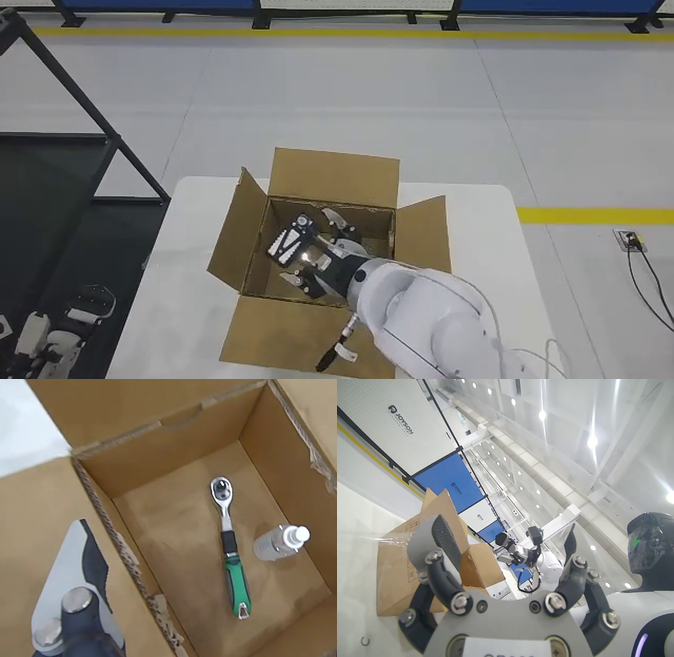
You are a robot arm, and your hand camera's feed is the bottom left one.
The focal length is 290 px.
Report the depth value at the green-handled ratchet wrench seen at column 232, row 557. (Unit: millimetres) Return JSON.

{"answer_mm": 402}

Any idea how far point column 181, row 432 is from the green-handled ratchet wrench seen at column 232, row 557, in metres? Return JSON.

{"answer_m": 0.184}

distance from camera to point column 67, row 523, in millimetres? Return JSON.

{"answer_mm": 277}

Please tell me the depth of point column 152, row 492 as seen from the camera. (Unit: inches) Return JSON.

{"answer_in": 17.5}

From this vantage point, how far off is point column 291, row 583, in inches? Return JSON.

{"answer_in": 16.3}

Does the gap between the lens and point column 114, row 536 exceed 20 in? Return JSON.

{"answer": false}

